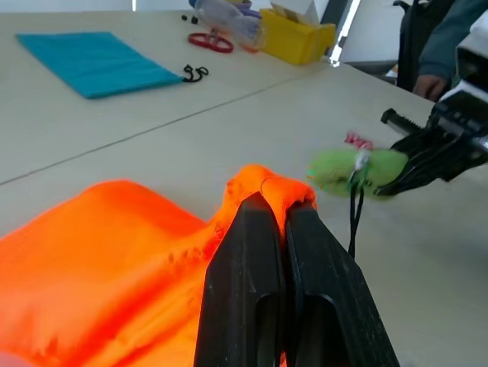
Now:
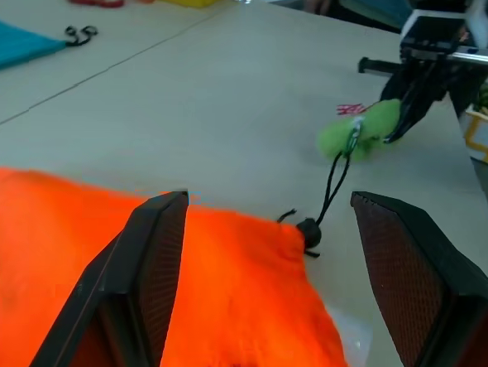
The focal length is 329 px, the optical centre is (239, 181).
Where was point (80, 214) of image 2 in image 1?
[186, 231]
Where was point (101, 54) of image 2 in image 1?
[208, 93]
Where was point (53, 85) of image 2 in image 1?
[168, 113]
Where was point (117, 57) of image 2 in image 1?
[221, 99]
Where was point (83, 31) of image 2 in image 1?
[198, 70]
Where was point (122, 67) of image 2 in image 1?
[223, 108]
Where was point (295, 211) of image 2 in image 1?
hidden
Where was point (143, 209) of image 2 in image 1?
on the gripper
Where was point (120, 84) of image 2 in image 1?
[220, 123]
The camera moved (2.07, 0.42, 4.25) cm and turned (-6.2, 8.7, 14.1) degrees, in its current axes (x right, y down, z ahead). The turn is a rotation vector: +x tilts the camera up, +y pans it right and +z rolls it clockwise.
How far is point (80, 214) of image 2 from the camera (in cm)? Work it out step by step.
In image 1: (186, 231)
Lens distortion: small
With the camera's turn undone = (186, 231) rotated by (6.2, -8.7, -14.1) degrees = (144, 214)
Parallax in x = 144 - 80 = 64 px
Pixels from centre = 144 - 239 = -95 px
Depth = (focal length * move right - pixels from centre * move ahead) / parallax = (329 * 2.07 - (-95) * 4.25) / 64 = (681.03 - (-403.75)) / 64 = 1084.78 / 64 = 16.9 cm
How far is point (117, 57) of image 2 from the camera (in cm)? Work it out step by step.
In image 1: (221, 99)
Lens distortion: small
With the camera's turn undone = (221, 99) rotated by (6.2, -8.7, -14.1) degrees = (144, 71)
Parallax in x = 144 - 117 = 27 px
Pixels from centre = 144 - 239 = -95 px
Depth = (focal length * move right - pixels from centre * move ahead) / parallax = (329 * 2.07 - (-95) * 4.25) / 27 = (681.03 - (-403.75)) / 27 = 1084.78 / 27 = 40.2 cm
